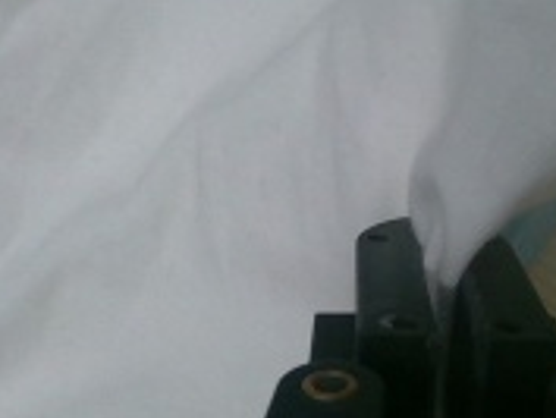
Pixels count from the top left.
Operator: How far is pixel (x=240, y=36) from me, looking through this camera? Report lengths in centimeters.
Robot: 14.0
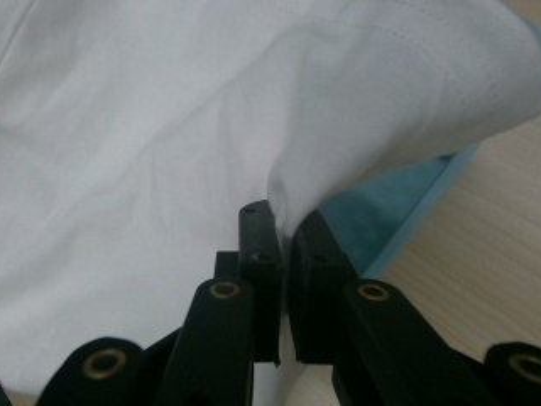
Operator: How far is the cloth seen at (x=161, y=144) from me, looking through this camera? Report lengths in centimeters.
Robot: 14.0
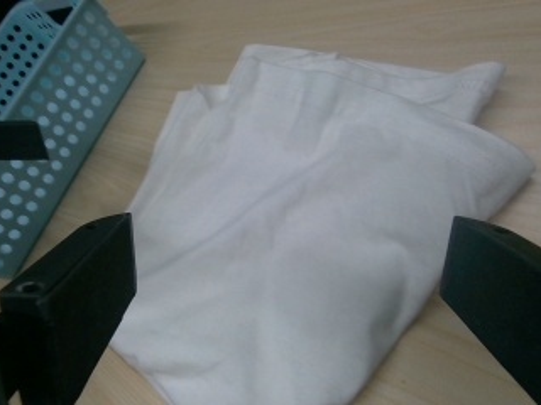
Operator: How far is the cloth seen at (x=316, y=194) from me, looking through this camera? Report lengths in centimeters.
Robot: 19.2
